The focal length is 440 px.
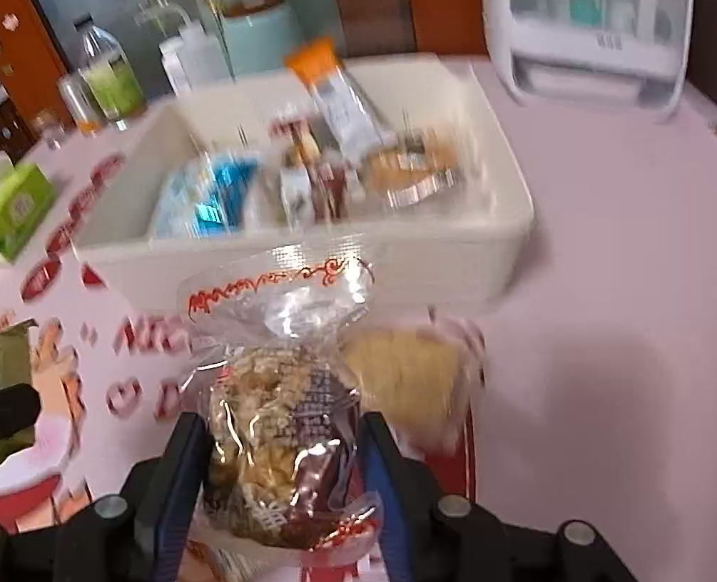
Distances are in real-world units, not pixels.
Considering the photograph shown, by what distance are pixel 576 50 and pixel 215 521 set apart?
20.33 inches

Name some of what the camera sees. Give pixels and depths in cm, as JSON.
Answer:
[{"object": "nut bag", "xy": [280, 432], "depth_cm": 10.4}]

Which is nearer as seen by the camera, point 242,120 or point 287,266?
point 287,266

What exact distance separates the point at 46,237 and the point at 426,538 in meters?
0.542

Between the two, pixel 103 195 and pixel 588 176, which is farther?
pixel 588 176

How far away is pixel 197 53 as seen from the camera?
493 millimetres

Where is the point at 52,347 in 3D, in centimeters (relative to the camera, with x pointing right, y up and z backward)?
(-27.3, -5.0, -32.0)

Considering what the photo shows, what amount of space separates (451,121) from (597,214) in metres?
0.175

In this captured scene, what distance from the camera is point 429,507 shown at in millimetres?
81

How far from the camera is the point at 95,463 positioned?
0.249 m

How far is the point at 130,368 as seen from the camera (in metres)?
0.298

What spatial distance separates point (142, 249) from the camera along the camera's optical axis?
0.831ft

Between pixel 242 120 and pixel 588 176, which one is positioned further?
pixel 242 120

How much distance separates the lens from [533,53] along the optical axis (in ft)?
1.332

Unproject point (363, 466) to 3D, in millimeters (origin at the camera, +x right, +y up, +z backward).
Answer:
(2, -46, -108)

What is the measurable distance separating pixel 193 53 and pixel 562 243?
0.497 metres

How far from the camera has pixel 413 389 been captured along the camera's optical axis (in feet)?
0.775

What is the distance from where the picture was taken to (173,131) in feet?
1.341
